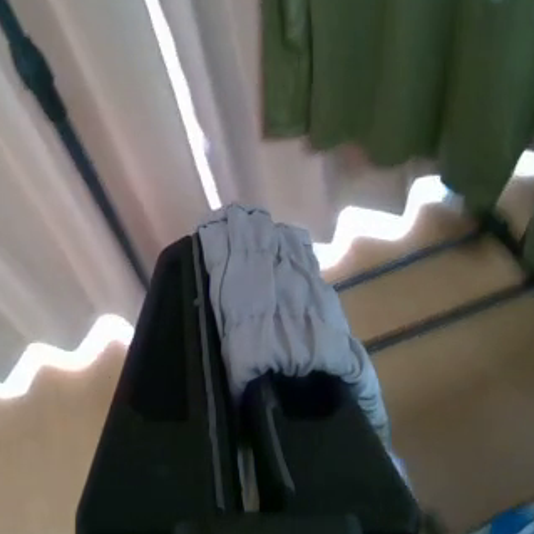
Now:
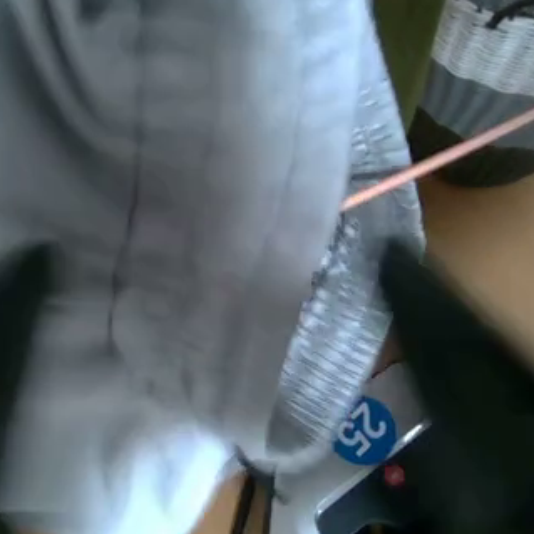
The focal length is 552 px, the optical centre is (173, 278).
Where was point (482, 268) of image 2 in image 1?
out of view
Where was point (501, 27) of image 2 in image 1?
out of view
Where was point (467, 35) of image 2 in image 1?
out of view
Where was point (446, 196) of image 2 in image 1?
out of view
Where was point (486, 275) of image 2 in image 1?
out of view
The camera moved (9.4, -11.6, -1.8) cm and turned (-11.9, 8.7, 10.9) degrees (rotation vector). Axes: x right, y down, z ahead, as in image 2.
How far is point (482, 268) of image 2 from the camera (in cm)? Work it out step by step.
In image 1: out of view, so can't triangulate
Estimated depth ≈ 107.5 cm
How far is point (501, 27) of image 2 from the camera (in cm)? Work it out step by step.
In image 1: out of view, so can't triangulate
Estimated depth ≈ 75.3 cm
